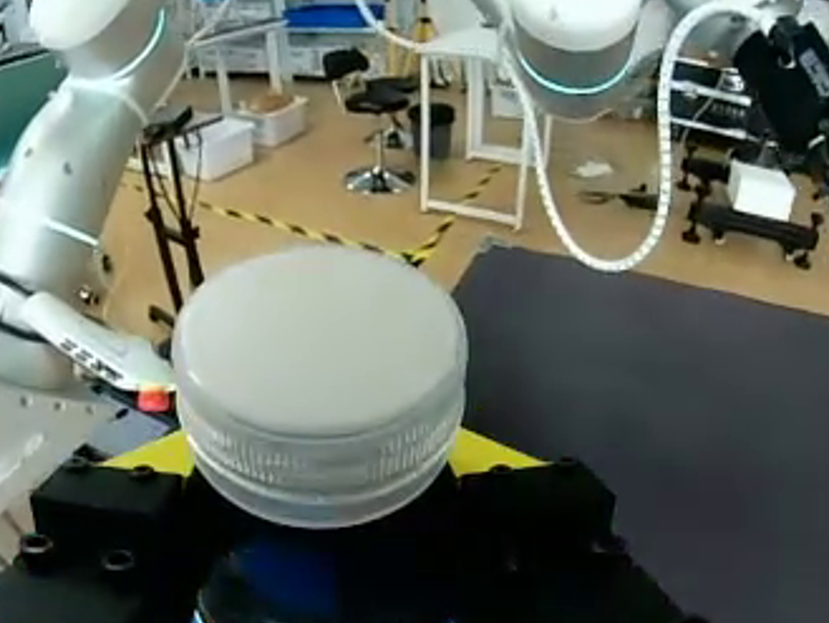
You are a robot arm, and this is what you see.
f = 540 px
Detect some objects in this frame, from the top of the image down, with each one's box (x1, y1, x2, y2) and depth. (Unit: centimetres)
- white table: [418, 28, 537, 230], 205.8 cm
- white box: [285, 45, 323, 78], 429.8 cm
- white box: [227, 45, 267, 73], 448.3 cm
- black stool: [323, 48, 416, 194], 244.4 cm
- white box: [489, 83, 522, 119], 313.6 cm
- white box: [242, 96, 307, 146], 309.7 cm
- white box: [728, 161, 796, 222], 181.9 cm

